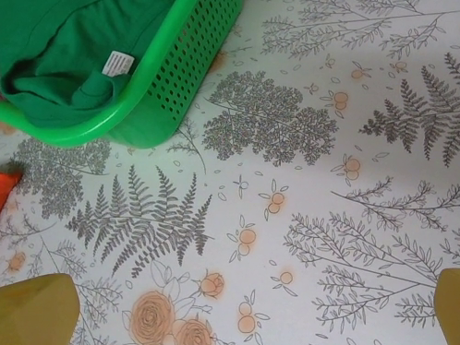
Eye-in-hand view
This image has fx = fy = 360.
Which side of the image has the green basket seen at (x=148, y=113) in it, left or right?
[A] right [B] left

[B]

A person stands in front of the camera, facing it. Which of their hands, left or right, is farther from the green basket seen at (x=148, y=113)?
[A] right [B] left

[B]

